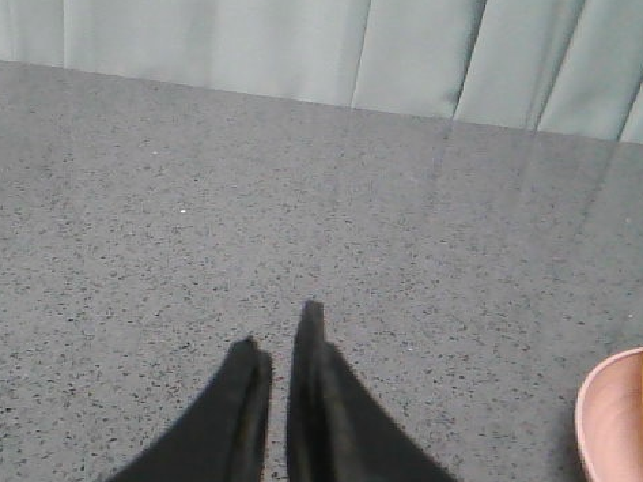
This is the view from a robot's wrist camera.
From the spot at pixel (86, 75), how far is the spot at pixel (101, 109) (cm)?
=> 9.9 cm
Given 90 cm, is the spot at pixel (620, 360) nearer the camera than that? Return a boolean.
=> True
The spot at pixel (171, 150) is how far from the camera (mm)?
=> 588 mm
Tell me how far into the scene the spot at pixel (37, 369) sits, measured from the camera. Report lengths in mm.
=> 342 mm
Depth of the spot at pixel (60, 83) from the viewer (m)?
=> 0.686 m
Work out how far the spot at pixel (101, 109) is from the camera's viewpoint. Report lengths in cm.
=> 64.2 cm
